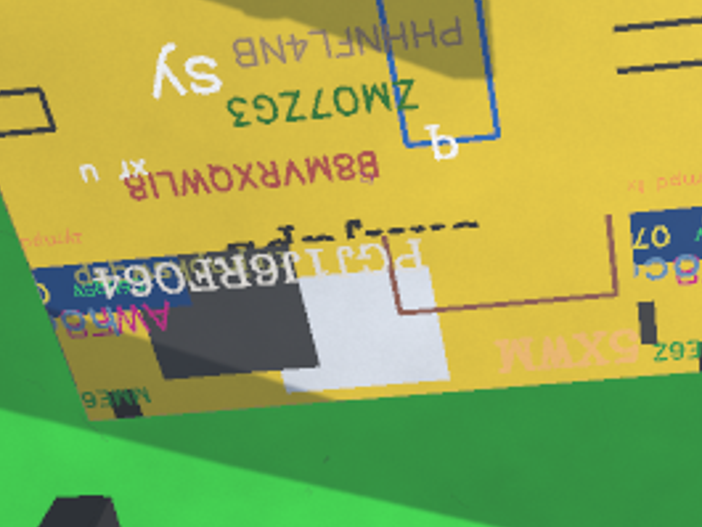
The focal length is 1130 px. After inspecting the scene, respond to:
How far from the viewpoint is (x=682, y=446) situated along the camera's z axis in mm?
325

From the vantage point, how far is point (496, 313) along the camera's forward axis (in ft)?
0.77

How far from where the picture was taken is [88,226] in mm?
239

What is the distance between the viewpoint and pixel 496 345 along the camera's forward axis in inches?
9.36

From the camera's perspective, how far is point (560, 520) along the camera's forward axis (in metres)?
0.35

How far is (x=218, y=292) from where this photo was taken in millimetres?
242
